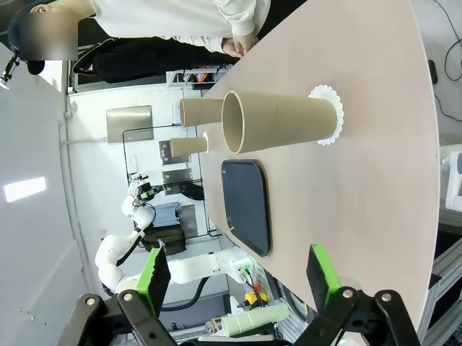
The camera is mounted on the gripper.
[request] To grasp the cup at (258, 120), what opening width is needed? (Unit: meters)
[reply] 0.068 m
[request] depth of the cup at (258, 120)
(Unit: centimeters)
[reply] 31.5 cm
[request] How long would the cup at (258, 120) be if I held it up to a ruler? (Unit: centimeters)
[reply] 17.2 cm
